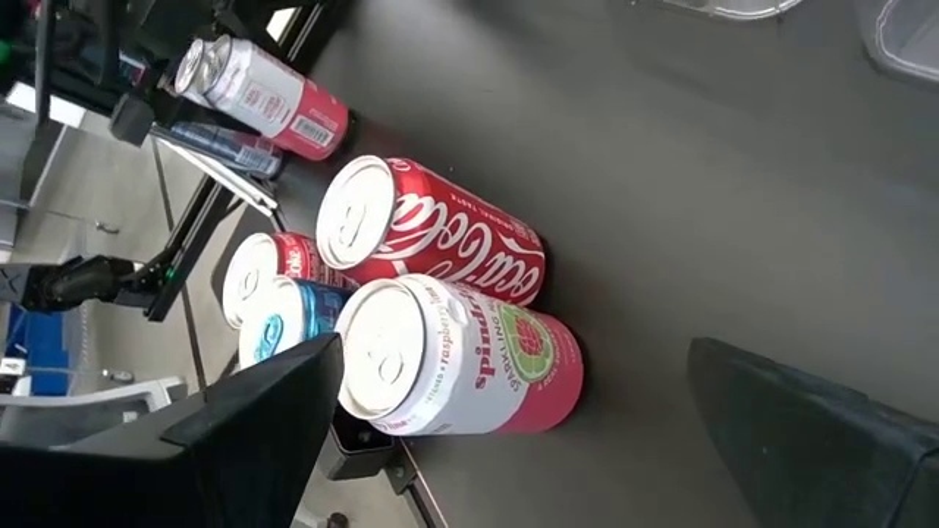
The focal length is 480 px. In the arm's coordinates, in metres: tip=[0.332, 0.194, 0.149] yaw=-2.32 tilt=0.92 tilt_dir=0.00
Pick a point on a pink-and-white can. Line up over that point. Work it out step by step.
Pink-and-white can: at (462, 360)
Going straight down, the gripper lands at: (714, 370)
Error right in the picture ≈ -0.057 m
Error up in the picture ≈ 0.001 m
Picture right, in the arm's axes = (cos(yaw), sin(yaw)) = (cos(-2.32), sin(-2.32)) = (-0.681, -0.732)
Picture up, in the arm's axes = (-sin(yaw), cos(yaw)) = (0.732, -0.681)
Move = error right · picture right + error up · picture up = -0.057 · (-0.681, -0.732) + 0.001 · (0.732, -0.681) = (0.040, 0.041) m
New position = tip + move = (0.332, 0.194) + (0.040, 0.041) = (0.372, 0.235) m
Distance to move = √(0.040² + 0.041²) = 0.057 m
Lined up before the move (within 0.02 m)? 0.057 ≥ 0.02, so no
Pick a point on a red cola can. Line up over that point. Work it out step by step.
Red cola can: at (439, 241)
Going straight down, the gripper lands at: (714, 370)
Error right in the picture ≈ -0.081 m
Error up in the picture ≈ 0.056 m
Picture right, in the arm's axes = (cos(yaw), sin(yaw)) = (cos(-2.32), sin(-2.32)) = (-0.681, -0.732)
Picture up, in the arm's axes = (-sin(yaw), cos(yaw)) = (0.732, -0.681)
Move = error right · picture right + error up · picture up = -0.081 · (-0.681, -0.732) + 0.056 · (0.732, -0.681) = (0.096, 0.021) m
New position = tip + move = (0.332, 0.194) + (0.096, 0.021) = (0.428, 0.215) m
Distance to move = √(0.096² + 0.021²) = 0.098 m
Lined up before the move (within 0.02 m)? 0.098 ≥ 0.02, so no
